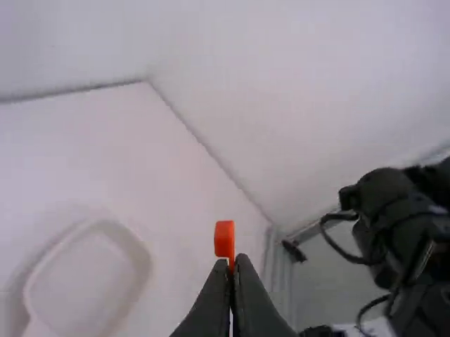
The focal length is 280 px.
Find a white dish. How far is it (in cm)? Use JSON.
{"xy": [85, 286], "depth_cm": 40.1}
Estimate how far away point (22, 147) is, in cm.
45.6
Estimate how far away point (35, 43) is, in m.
0.444
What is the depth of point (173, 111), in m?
0.974
